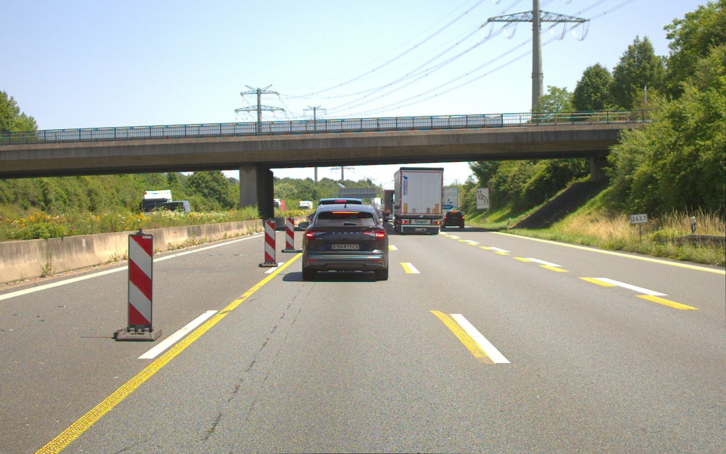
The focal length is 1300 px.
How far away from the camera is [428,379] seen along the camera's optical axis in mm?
11586

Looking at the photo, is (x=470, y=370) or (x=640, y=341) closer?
(x=470, y=370)

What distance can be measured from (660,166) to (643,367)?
167ft

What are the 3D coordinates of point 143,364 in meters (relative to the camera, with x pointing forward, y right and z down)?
(12.45, -2.08, 1.36)

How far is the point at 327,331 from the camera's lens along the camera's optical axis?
1572 cm

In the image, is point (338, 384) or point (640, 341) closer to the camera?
point (338, 384)

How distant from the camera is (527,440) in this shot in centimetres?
849

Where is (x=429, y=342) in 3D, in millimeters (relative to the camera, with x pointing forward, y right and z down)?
(14811, 792, 1358)

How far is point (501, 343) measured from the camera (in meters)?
14.7

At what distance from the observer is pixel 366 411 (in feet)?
32.1

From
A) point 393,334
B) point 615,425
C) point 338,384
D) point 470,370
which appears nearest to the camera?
point 615,425

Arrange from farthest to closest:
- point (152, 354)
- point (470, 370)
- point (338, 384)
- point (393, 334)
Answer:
point (393, 334) → point (152, 354) → point (470, 370) → point (338, 384)

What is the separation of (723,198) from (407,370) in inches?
1631

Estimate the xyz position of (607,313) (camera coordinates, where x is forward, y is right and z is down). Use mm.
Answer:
(18831, 3591, 1320)

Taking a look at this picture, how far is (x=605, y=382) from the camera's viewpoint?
11501 millimetres

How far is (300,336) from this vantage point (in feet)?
49.6

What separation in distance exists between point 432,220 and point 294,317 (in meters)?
59.3

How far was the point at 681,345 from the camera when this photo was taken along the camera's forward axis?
1450 centimetres

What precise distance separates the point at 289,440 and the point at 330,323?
8617mm

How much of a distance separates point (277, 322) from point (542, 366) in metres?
5.42

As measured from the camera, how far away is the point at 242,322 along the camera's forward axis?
17.1 meters

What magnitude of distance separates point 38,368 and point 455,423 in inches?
182

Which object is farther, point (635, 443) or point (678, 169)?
point (678, 169)
